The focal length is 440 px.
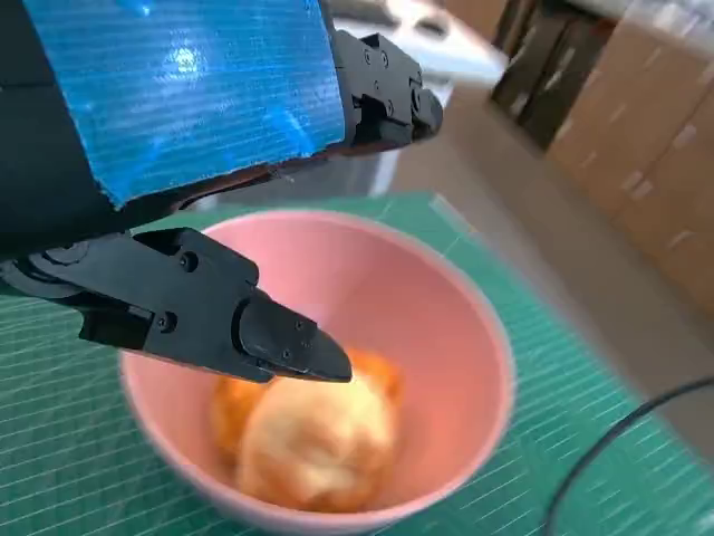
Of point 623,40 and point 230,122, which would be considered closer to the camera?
point 230,122

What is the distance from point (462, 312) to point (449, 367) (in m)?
0.034

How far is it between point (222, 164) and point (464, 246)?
442 millimetres

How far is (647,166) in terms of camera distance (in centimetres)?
203.8

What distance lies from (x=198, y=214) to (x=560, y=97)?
8.798 feet

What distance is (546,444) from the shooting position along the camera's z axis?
1.032 feet

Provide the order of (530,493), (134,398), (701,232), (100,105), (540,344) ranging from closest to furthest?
1. (100,105)
2. (134,398)
3. (530,493)
4. (540,344)
5. (701,232)

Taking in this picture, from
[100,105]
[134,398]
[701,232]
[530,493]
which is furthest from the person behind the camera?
[701,232]

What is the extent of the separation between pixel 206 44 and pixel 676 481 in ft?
1.322

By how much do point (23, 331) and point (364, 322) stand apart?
0.231 m

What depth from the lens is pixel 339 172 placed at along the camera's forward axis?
1.069 metres

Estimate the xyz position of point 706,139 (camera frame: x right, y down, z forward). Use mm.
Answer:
(1467, -550, 1810)

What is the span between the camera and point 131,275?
2.99 inches

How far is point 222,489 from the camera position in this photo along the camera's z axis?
0.150 meters

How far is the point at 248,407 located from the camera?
21.5 cm

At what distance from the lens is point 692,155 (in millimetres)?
1858

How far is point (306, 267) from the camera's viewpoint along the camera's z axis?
11.81 inches

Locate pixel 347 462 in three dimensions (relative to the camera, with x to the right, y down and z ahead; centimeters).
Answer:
(-0.4, 8.7, 19.8)

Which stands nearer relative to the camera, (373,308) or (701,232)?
(373,308)

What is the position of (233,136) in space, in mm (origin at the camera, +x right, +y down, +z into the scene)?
(-18, -20, 65)

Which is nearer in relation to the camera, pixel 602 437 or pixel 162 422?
pixel 162 422

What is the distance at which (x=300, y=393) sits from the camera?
206 mm

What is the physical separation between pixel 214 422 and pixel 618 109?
256.5 centimetres
